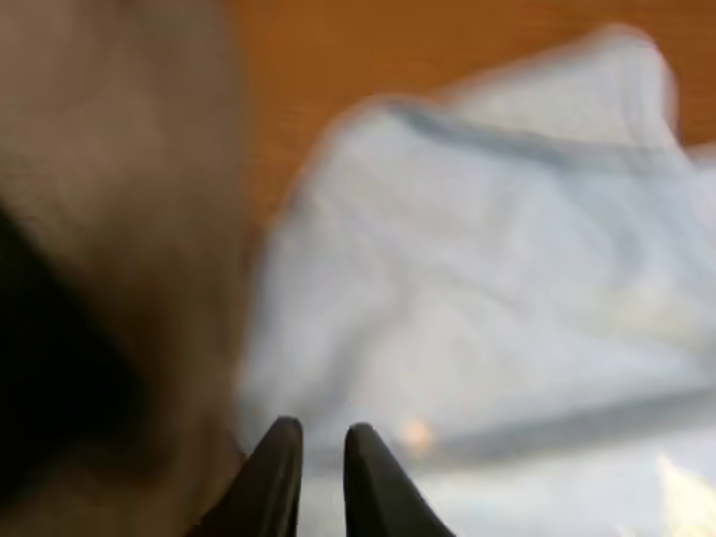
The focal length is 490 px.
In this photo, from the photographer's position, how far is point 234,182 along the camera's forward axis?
176mm

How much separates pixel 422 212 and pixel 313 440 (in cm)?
9.8

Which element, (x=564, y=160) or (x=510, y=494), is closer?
(x=510, y=494)

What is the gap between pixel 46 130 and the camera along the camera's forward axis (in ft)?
0.361

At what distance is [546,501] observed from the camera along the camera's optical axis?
188mm

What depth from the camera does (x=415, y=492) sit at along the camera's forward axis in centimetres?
6.5

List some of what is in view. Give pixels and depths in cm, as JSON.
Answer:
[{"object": "blue fabric", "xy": [521, 299], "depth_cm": 20.1}]

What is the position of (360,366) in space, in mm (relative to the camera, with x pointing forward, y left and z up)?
(183, -1, -37)

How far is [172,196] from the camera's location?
0.136 metres

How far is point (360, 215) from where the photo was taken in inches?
7.63

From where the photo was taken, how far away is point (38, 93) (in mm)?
110

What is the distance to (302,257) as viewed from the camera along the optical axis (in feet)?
0.610

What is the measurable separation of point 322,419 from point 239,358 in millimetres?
38

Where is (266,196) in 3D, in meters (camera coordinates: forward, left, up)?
(0.188, 0.036, 0.028)

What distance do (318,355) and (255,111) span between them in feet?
0.330

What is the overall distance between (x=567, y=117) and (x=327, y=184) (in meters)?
0.113

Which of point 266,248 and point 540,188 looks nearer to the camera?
point 266,248
